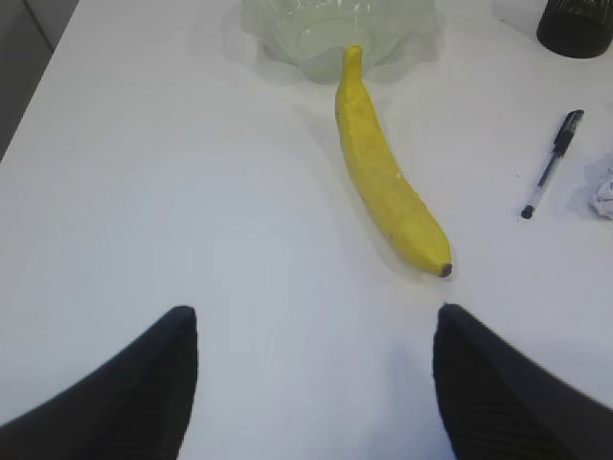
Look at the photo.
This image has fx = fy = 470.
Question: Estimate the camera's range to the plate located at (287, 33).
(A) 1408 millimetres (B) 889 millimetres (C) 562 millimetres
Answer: C

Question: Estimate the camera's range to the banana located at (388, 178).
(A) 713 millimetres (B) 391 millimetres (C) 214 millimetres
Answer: B

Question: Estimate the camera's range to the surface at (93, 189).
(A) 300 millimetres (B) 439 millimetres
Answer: B

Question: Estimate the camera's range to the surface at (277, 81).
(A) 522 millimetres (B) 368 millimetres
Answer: A

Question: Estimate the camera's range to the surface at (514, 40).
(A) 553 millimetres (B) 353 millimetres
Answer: A

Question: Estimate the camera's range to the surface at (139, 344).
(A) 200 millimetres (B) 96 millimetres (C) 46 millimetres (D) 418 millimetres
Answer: B

